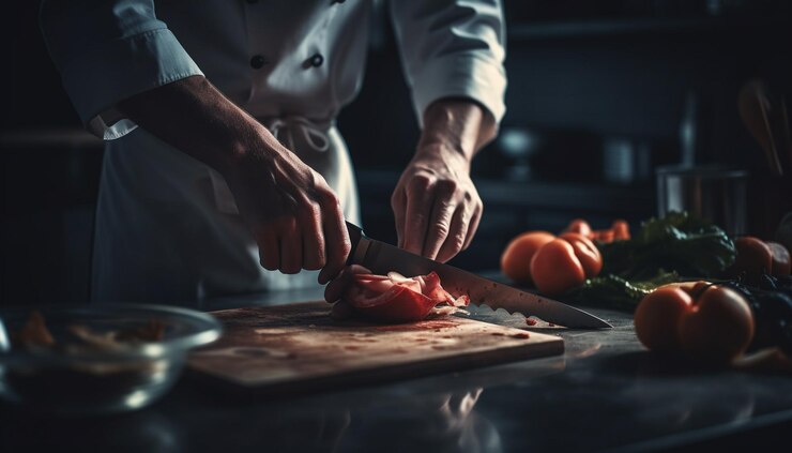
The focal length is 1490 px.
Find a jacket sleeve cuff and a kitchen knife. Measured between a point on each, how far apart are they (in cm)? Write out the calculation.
Jacket sleeve cuff: at (123, 77), depth ~ 124.8 cm
Kitchen knife: at (465, 282), depth ~ 128.9 cm
Offset across the image ~ 33.5 cm
Depth offset = 128.9 - 124.8 = 4.1 cm
Straight-line distance = sqrt(offset across the image**2 + depth offset**2) = sqrt(33.5**2 + 4.1**2) = 33.7 cm
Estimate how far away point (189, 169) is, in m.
1.50
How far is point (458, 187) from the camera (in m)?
1.43
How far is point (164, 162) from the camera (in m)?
1.50
